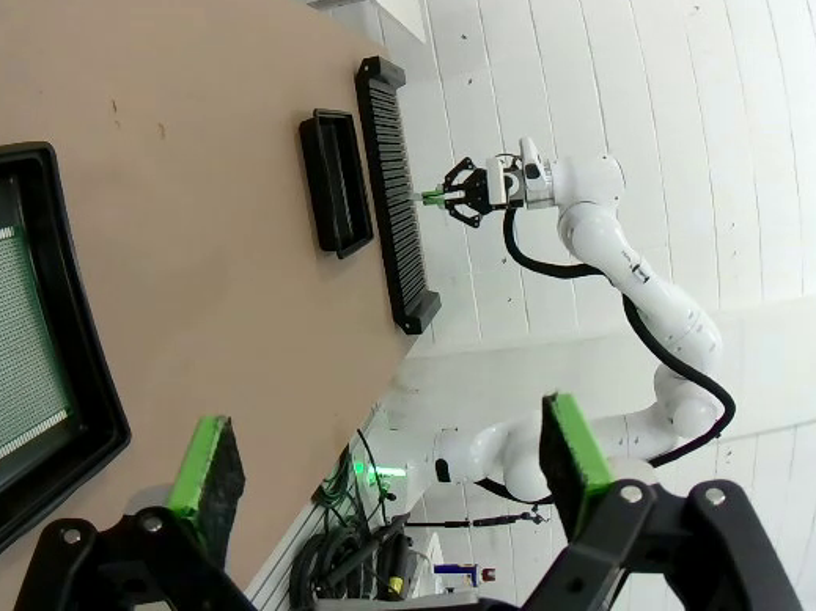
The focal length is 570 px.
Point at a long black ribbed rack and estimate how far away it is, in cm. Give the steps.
Location: (415, 303)
Edges: (375, 56), (419, 332)
Span in pixels = √((419 − 375)² + (332 − 56)²) = 279 px
Real span ≈ 47.3 cm
Distance from the camera = focal length × real span ÷ span in pixels = 570 × 47.3 ÷ 279 = 96.6 cm
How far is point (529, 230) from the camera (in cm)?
207.9
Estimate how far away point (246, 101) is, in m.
0.563
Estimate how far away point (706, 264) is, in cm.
192.0
